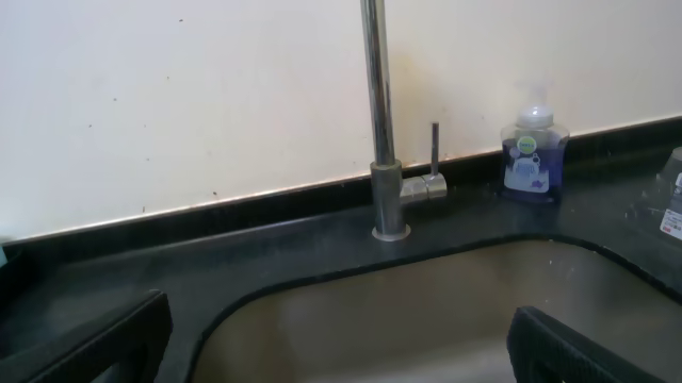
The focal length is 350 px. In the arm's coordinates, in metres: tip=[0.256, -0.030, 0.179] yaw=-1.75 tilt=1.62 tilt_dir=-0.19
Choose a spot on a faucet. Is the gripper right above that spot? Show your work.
Faucet: at (396, 192)
Spot straight below the gripper: below the image
Gap right in the image ≈ 0.044 m
Gap up in the image ≈ 0.312 m
Image right, in the arm's axes = (cos(yaw), sin(yaw)) = (cos(-1.75), sin(-1.75)) = (-0.178, -0.984)
Image up, in the arm's axes = (-sin(yaw), cos(yaw)) = (0.984, -0.178)
Move = gap right × image right + gap up × image up = 0.044 × (-0.178, -0.984) + 0.312 × (0.984, -0.178) = (0.299, -0.099) m
Target = tip + move = (0.256, -0.030) + (0.299, -0.099) = (0.555, -0.129) m
Length of the move = √(0.299² + (-0.099)²) = 0.315 m
Lined up (within 0.02 m)? 0.315 ≥ 0.02, so no
